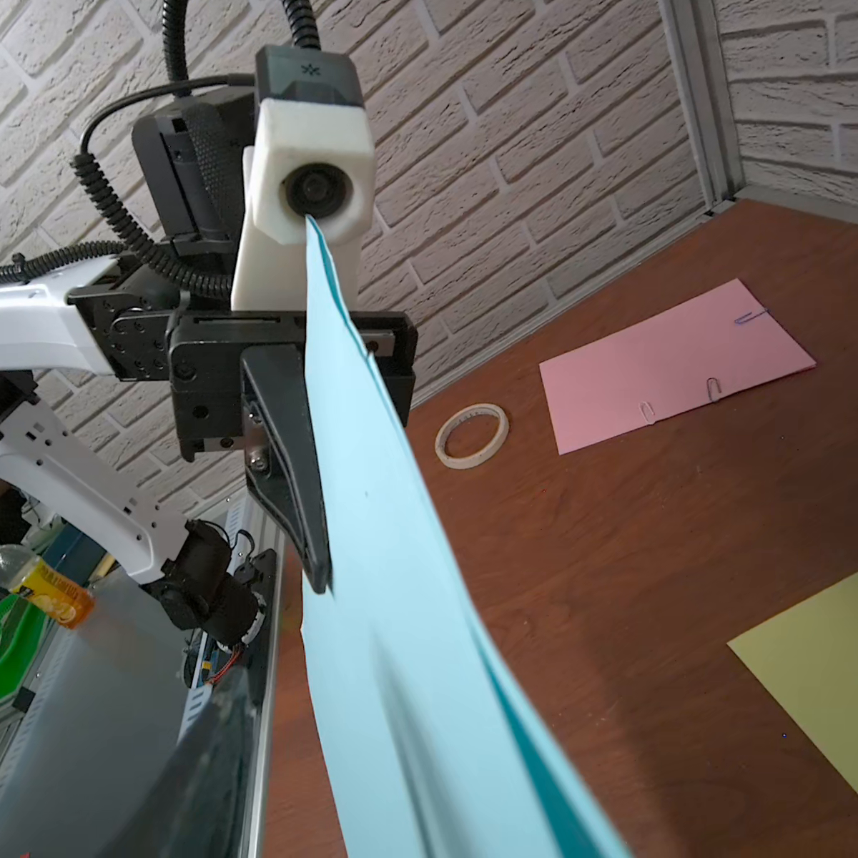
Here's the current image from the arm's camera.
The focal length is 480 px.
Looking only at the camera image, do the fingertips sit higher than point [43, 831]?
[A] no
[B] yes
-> [B]
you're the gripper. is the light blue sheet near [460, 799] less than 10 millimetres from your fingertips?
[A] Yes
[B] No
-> [B]
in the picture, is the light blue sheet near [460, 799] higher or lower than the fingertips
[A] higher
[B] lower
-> [B]
